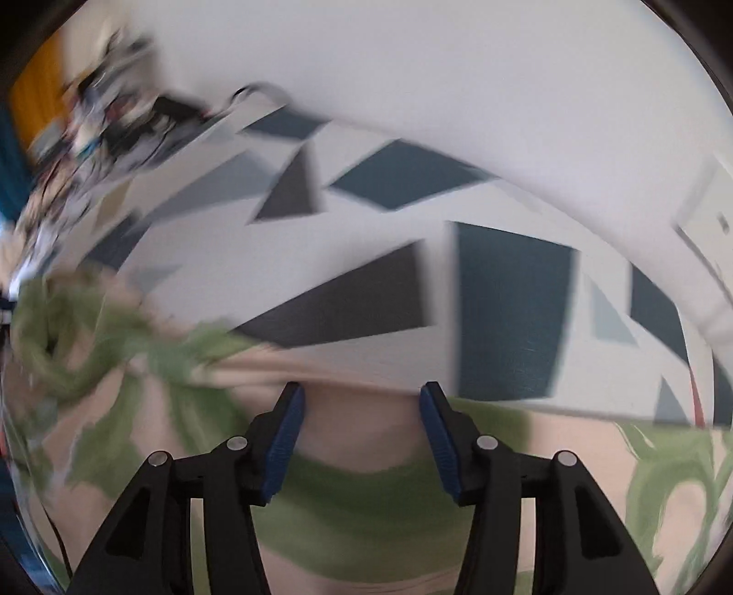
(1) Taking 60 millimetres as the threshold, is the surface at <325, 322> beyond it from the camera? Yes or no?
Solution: Yes.
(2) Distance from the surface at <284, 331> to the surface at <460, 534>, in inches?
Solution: 4.9 inches.
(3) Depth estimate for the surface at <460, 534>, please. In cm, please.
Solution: 8.8 centimetres.
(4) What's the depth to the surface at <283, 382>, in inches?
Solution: 4.9 inches.
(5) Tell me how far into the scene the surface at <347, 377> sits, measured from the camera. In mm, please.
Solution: 123 millimetres.
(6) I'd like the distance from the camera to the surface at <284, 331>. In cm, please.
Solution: 13.6 centimetres.
